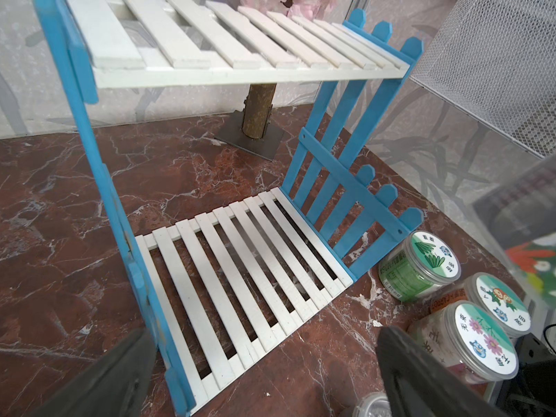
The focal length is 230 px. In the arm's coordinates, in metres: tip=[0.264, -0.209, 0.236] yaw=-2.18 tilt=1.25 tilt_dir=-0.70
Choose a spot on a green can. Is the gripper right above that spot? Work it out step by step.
Green can: at (420, 267)
Spot straight below the gripper: (210, 408)
Error right in the picture: about 0.275 m
Error up in the picture: about 0.151 m
Picture right, in the arm's axes = (cos(yaw), sin(yaw)) = (cos(-2.18), sin(-2.18)) = (-0.572, -0.820)
Picture up, in the arm's axes = (-sin(yaw), cos(yaw)) = (0.820, -0.572)
Move = error right * picture right + error up * picture up = 0.275 * (-0.572, -0.820) + 0.151 * (0.820, -0.572) = (-0.033, -0.312) m
New position = tip + move = (0.264, -0.209) + (-0.033, -0.312) = (0.231, -0.521) m
Distance to move = sqrt((-0.033)^2 + (-0.312)^2) = 0.314 m
Lined up (within 0.02 m)? 0.314 >= 0.02, so no
